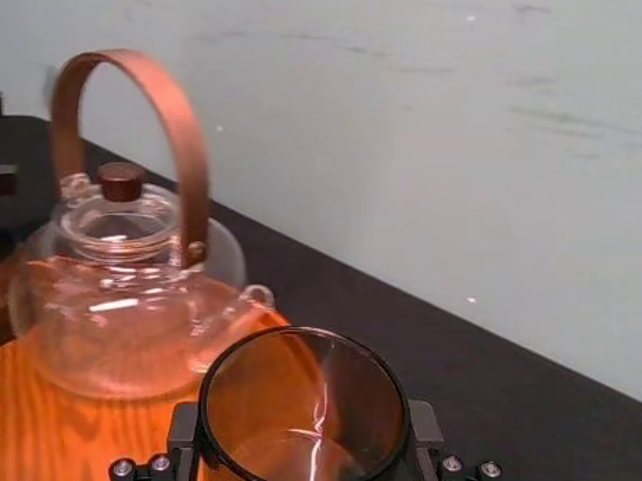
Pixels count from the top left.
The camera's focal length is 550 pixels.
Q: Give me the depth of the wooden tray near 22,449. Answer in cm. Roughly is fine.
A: The depth is 28 centimetres.
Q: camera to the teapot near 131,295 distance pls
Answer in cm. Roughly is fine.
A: About 29 centimetres from the camera.
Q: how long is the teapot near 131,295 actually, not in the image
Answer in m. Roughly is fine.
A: Roughly 0.19 metres.
